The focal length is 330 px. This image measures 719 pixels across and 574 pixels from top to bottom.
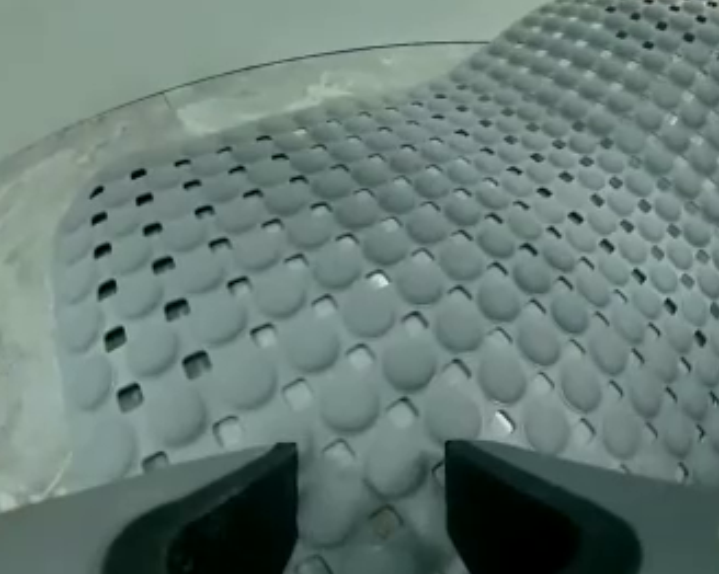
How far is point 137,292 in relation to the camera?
0.398 ft

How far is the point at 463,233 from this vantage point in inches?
5.53

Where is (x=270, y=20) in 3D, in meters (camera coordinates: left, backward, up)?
(0.086, -0.257, 0.253)

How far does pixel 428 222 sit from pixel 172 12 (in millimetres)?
276

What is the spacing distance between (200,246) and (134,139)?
0.453 feet

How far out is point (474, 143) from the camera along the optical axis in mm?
176

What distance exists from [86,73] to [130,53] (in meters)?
0.039

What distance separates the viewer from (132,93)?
0.749 feet

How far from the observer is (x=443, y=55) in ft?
1.112

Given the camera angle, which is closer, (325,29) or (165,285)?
(165,285)

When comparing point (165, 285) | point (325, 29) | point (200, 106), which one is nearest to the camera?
point (165, 285)

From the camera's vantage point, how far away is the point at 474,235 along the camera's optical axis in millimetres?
141

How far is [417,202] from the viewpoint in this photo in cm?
14.5

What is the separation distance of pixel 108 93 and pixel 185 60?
7.3cm

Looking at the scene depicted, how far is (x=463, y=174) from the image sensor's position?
0.157 meters

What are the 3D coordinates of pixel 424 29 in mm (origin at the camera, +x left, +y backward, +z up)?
(-83, -362, 338)

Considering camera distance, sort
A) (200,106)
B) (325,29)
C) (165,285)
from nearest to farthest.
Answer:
(165,285), (200,106), (325,29)

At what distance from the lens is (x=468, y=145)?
6.84 inches

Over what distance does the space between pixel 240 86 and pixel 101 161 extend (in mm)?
130

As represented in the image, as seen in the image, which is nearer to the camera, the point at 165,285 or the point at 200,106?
the point at 165,285

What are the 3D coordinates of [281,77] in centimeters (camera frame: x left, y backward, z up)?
(6.9, -25.8, 18.4)

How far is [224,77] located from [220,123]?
0.097m
